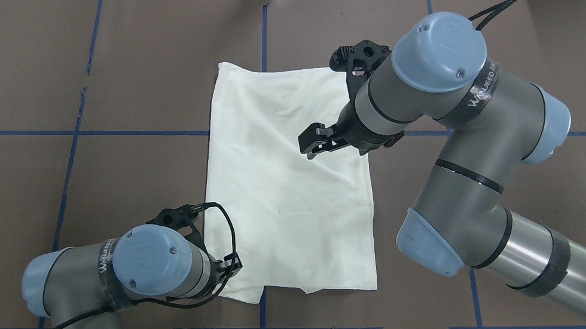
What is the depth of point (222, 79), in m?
0.923
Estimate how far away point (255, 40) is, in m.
0.985
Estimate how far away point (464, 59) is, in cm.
38.5
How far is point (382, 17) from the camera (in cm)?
102.1
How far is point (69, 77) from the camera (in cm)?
94.1
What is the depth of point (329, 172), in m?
0.855
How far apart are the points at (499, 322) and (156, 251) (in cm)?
65.1
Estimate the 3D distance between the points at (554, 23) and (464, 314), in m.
0.757
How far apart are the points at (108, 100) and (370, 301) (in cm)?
69.8
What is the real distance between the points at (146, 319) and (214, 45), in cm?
61.9
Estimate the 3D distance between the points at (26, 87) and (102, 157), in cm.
26.0
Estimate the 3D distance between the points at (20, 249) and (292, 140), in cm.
57.3
